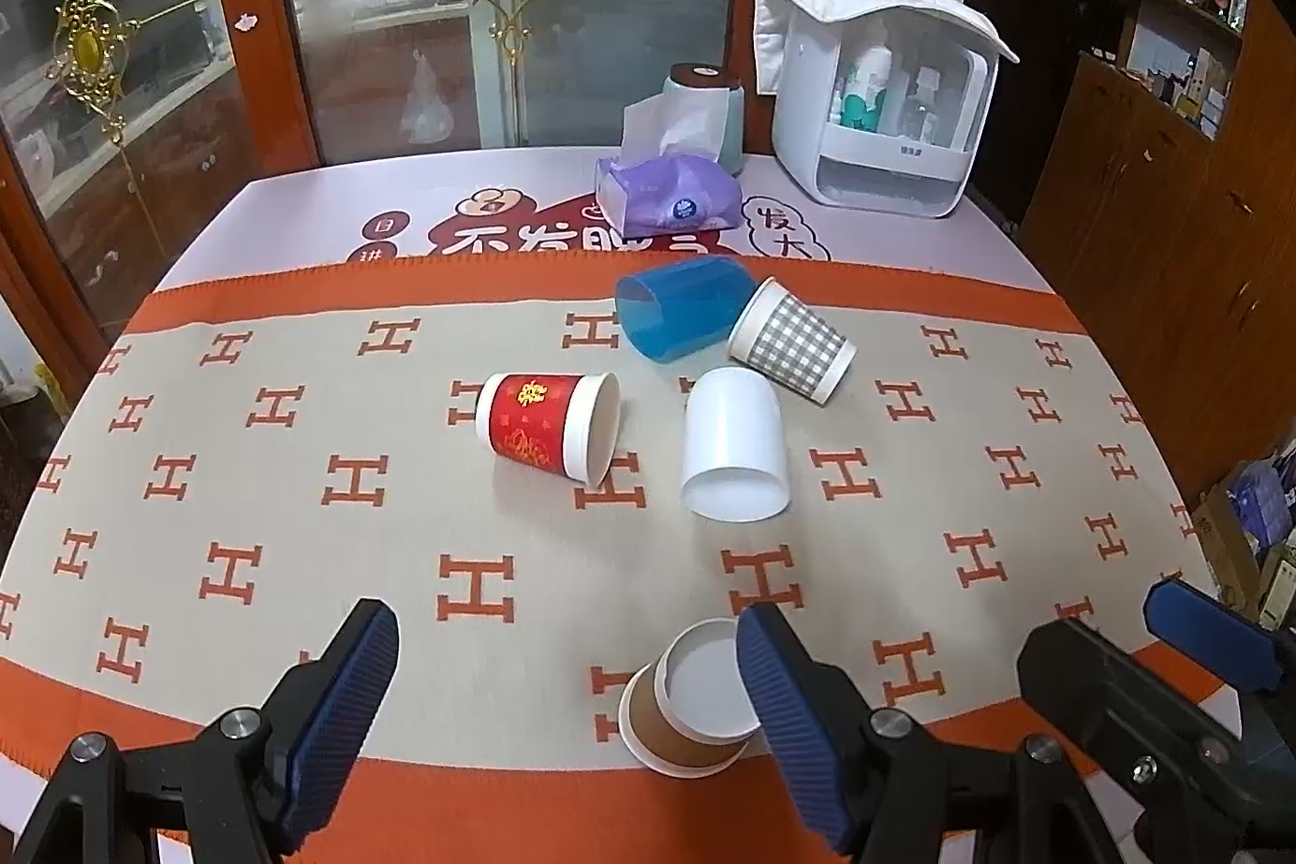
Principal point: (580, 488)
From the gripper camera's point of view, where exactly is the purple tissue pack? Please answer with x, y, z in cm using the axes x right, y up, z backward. (9.7, 26.5, -54.9)
